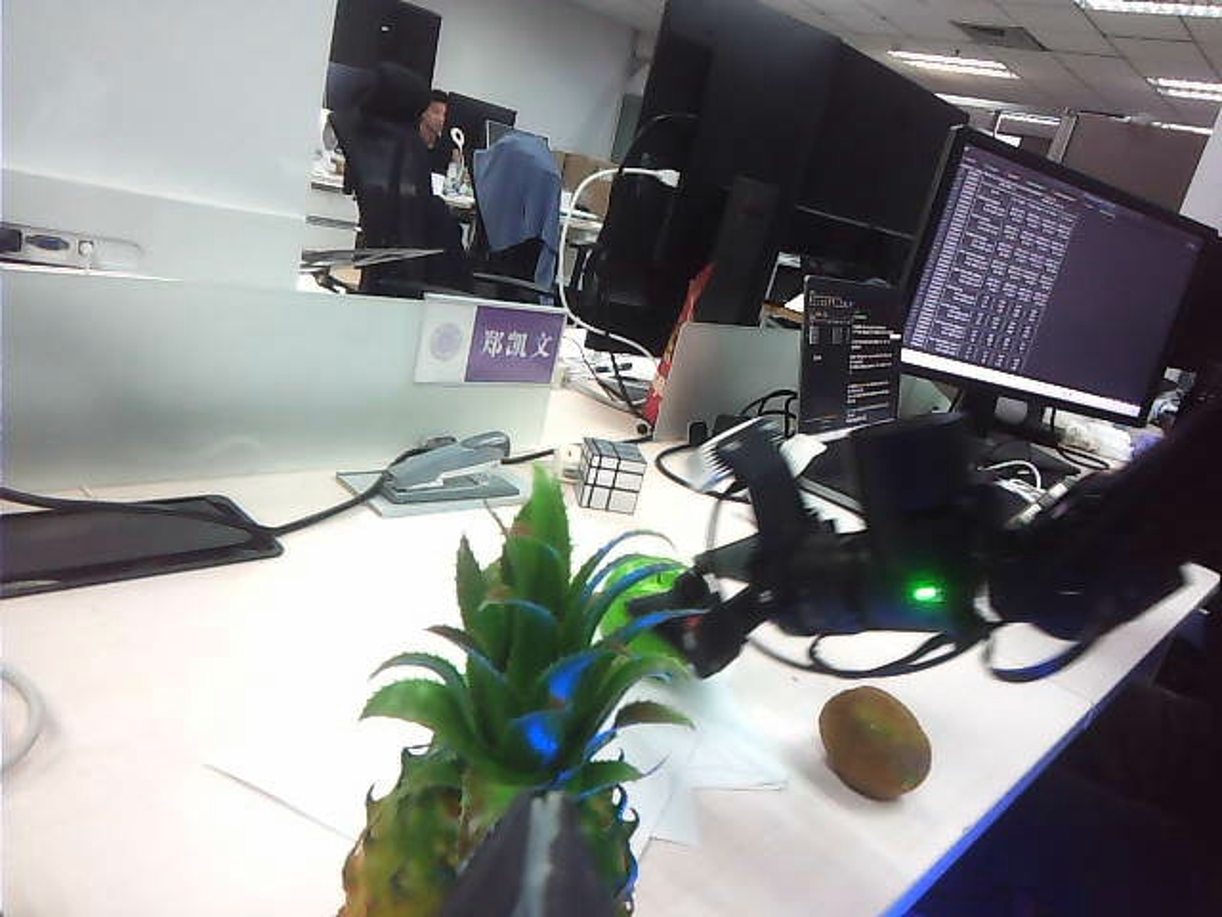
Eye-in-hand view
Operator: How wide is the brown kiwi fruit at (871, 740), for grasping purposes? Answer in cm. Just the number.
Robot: 6.0
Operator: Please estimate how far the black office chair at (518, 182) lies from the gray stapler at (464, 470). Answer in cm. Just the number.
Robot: 296.0
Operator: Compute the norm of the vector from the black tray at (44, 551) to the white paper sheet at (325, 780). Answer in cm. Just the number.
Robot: 27.6
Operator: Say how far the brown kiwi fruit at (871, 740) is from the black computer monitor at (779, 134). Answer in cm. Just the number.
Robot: 100.6
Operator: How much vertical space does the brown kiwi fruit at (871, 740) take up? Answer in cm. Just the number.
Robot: 4.9
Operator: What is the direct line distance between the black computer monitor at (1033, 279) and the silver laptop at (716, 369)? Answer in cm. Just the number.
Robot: 62.4
